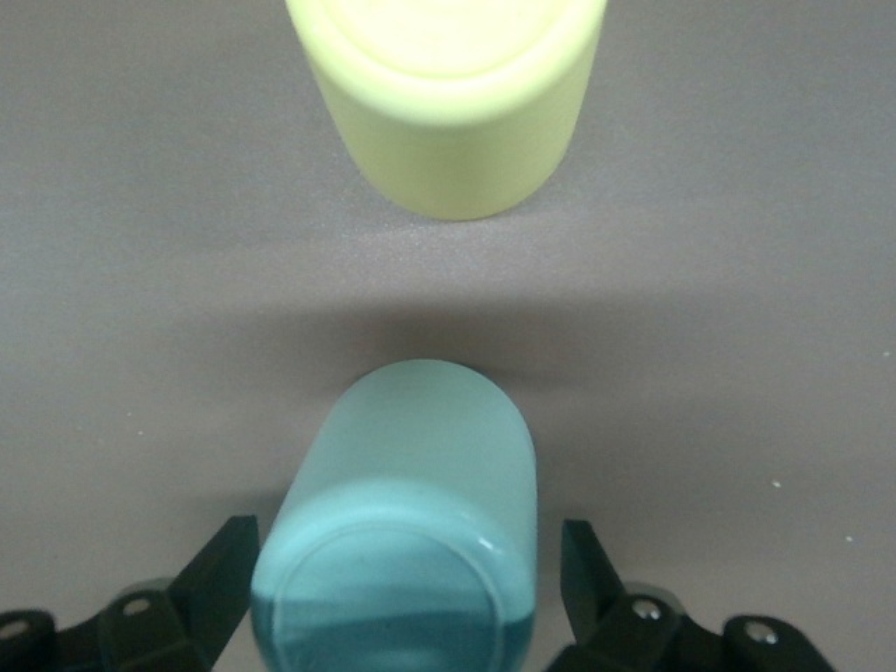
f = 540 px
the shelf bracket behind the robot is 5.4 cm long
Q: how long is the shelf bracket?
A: 5.4 cm
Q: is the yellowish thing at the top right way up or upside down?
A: upside down
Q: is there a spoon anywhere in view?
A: no, there isn't
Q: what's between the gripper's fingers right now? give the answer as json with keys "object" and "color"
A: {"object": "cup", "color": "light blue"}
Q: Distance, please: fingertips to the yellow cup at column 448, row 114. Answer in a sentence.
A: It's 0.122 metres.
